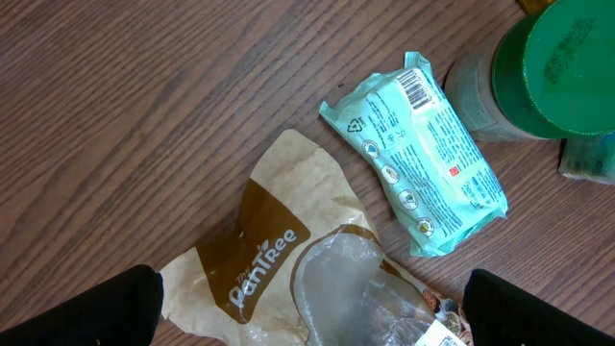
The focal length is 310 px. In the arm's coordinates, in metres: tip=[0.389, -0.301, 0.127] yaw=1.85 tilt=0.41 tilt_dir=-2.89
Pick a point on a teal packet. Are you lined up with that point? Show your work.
Teal packet: pixel (413, 159)
Spot straight below the gripper: (304, 221)
Error right in the image ≈ 0.069 m
Error up in the image ≈ 0.040 m
Image right, in the arm's axes = (cos(yaw), sin(yaw)) = (cos(1.85), sin(1.85)) = (-0.276, 0.961)
Image up, in the arm's axes = (-sin(yaw), cos(yaw)) = (-0.961, -0.276)
Move = error right × image right + error up × image up = 0.069 × (-0.276, 0.961) + 0.040 × (-0.961, -0.276) = (-0.057, 0.055) m
New position = tip + move = (0.389, -0.301) + (-0.057, 0.055) = (0.332, -0.246) m
Length of the move = √((-0.057)² + 0.055²) = 0.079 m
Lined up (within 0.02 m)? 0.079 ≥ 0.02, so no
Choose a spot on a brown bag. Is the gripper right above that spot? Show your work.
Brown bag: pixel (280, 251)
Spot straight below the gripper: (304, 221)
Error right in the image ≈ -0.015 m
Error up in the image ≈ -0.020 m
Image right, in the arm's axes = (cos(yaw), sin(yaw)) = (cos(1.85), sin(1.85)) = (-0.276, 0.961)
Image up, in the arm's axes = (-sin(yaw), cos(yaw)) = (-0.961, -0.276)
Move = error right × image right + error up × image up = -0.015 × (-0.276, 0.961) + (-0.020) × (-0.961, -0.276) = (0.023, -0.009) m
New position = tip + move = (0.389, -0.301) + (0.023, -0.009) = (0.412, -0.310) m
Length of the move = √(0.023² + (-0.009)²) = 0.025 m
Lined up (within 0.02 m)? 0.025 ≥ 0.02, so no
